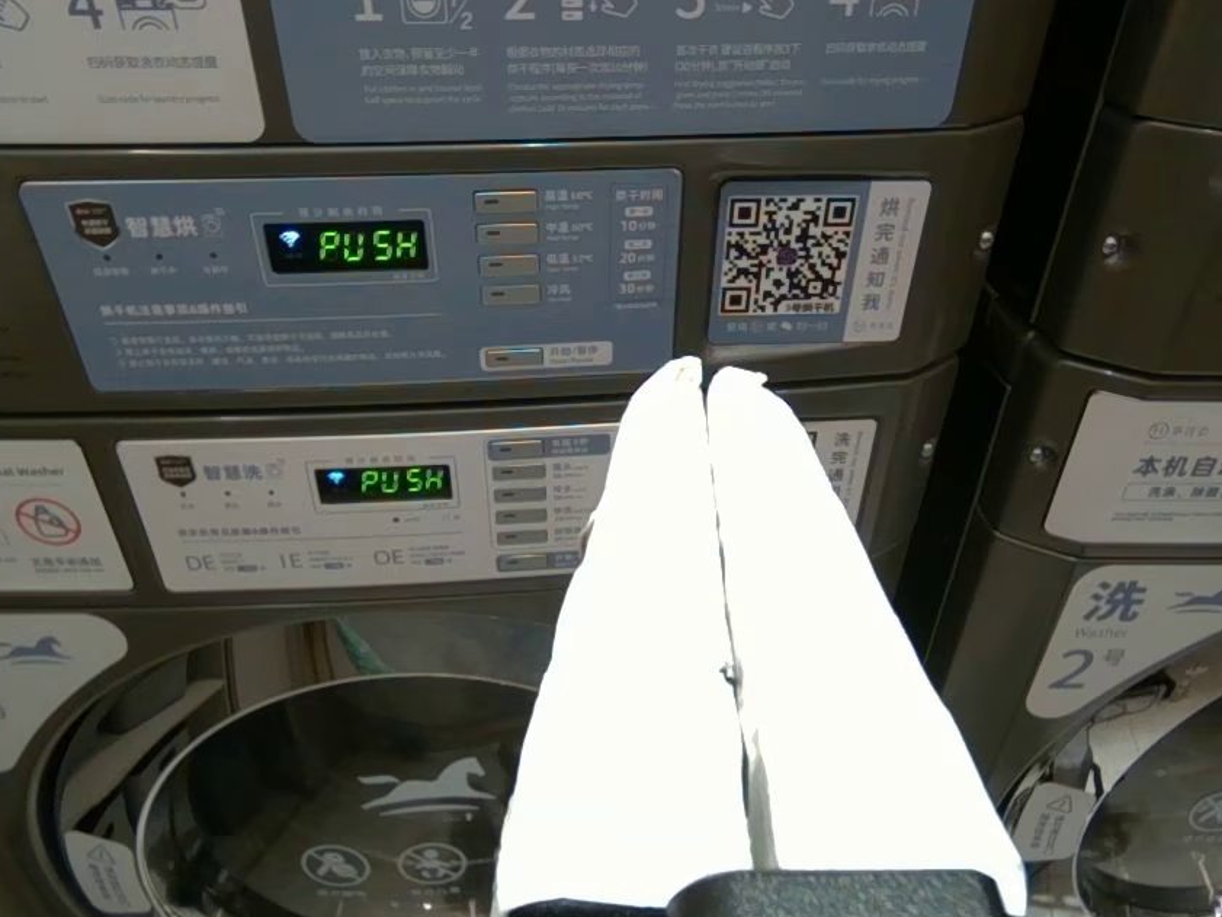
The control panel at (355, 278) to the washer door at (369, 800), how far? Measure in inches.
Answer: It comes to 17.1 inches.
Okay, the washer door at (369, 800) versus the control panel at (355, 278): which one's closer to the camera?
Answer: It looks like the control panel is nearer.
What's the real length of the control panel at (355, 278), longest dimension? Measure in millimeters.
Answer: 281 millimeters, roughly.
